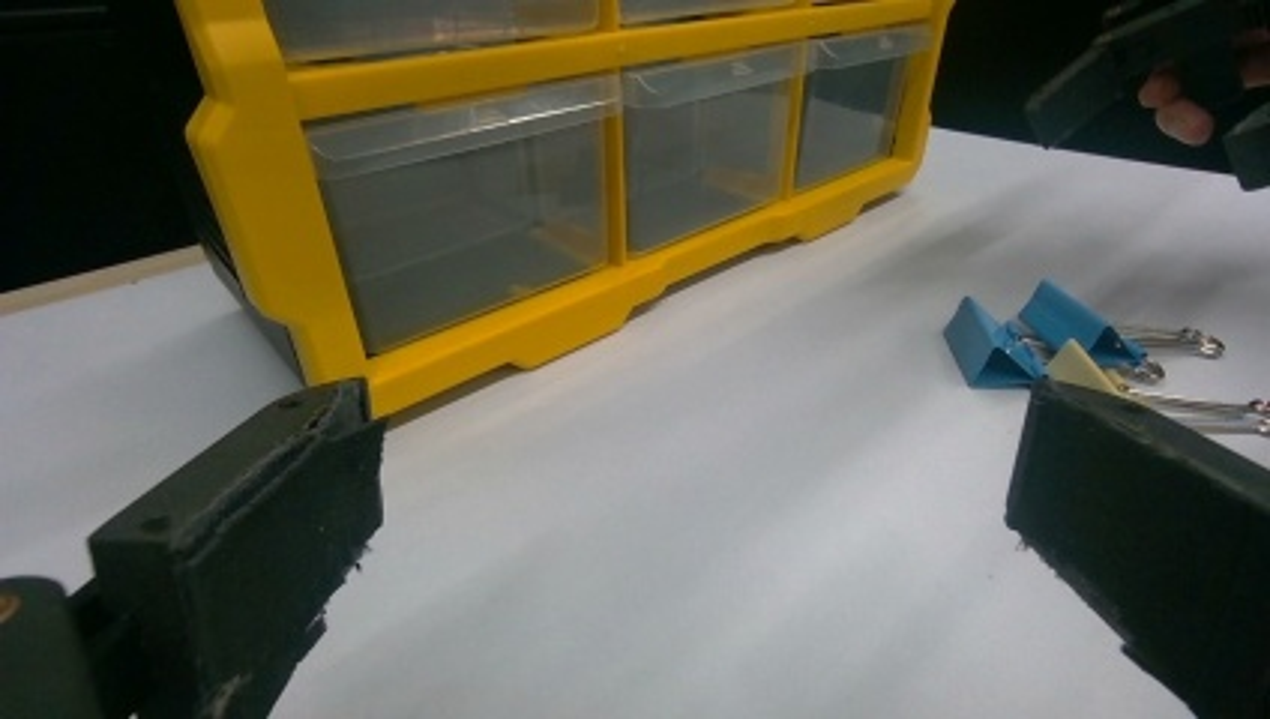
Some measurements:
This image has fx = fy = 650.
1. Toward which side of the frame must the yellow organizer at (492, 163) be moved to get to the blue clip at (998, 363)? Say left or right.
right
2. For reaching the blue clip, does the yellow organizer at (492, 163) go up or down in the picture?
down
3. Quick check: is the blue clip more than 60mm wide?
no
